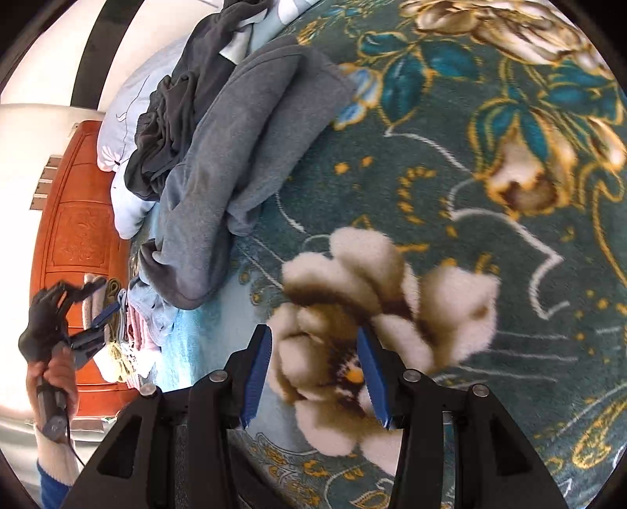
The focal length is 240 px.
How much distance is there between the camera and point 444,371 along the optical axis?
9.8 centimetres

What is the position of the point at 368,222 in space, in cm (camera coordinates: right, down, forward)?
(3.2, -2.7, 13.5)

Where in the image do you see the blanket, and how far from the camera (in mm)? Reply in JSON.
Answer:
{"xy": [489, 195], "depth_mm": 87}

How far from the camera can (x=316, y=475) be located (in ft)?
0.467

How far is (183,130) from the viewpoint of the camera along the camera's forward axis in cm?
35.9

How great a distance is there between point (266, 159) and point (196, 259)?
0.106 meters

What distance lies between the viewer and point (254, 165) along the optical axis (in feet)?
0.550

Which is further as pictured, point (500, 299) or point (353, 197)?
point (353, 197)

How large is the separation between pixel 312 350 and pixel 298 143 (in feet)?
0.478

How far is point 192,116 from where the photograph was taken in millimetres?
347

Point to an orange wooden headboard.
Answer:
(78,234)

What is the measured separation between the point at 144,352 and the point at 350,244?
1.853 feet

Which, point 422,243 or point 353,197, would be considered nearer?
point 422,243

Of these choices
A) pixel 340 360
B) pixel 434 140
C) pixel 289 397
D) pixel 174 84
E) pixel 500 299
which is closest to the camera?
pixel 500 299

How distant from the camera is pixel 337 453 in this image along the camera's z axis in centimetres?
13.2

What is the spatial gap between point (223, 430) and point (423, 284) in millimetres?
106

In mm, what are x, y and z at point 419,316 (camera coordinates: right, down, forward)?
(53, 24, 111)

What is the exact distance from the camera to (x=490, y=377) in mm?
81

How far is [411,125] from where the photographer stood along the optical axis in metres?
0.116
